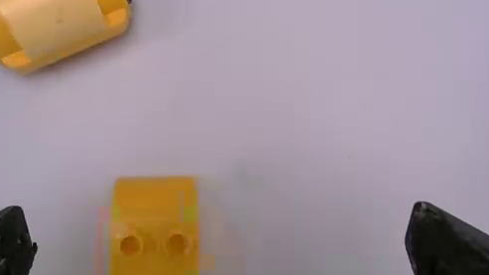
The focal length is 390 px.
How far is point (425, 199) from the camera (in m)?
0.172
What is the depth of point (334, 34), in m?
0.188
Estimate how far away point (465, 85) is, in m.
0.190
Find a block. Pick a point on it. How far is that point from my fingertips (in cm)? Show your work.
Where the fingertips would meet: at (219, 226), depth ~ 9.5 cm
Block: at (153, 244), depth ~ 13.0 cm
Ahead = object depth - fingertip depth = 13.0 - 9.5 = 3.5 cm
Right of the fingertips ~ -2.2 cm
Down from the fingertips ~ 1.9 cm
Straight-line distance = sqrt(ahead**2 + right**2 + down**2) = sqrt(3.5**2 + (-2.2)**2 + 1.9**2) = 4.5 cm
